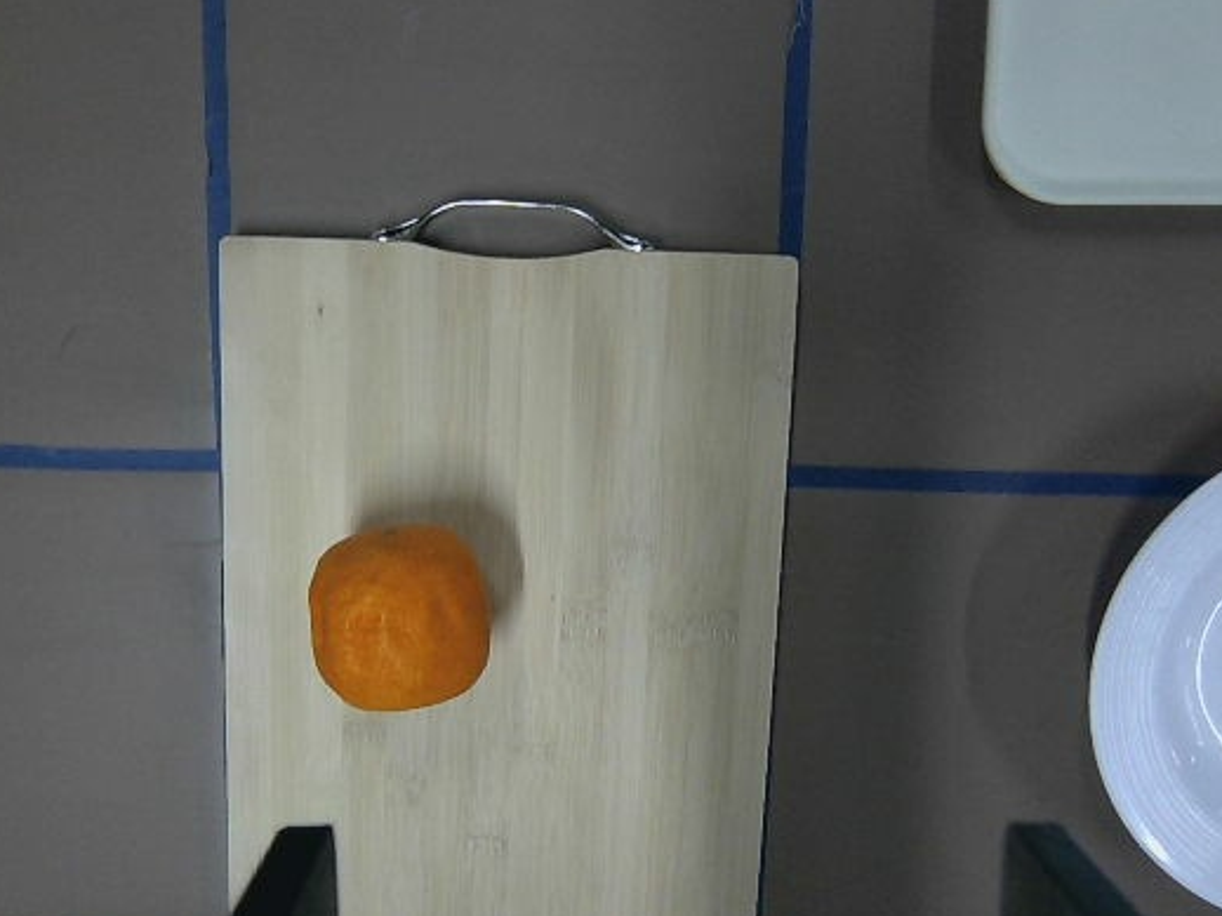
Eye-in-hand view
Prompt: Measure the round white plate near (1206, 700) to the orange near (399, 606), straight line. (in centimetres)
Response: roughly 34.4 cm

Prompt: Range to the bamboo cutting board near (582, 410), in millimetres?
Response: roughly 463 mm

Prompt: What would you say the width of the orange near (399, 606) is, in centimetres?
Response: roughly 6.8 cm

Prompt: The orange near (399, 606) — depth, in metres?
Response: roughly 0.409 m

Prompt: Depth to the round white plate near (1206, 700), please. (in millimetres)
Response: roughly 467 mm

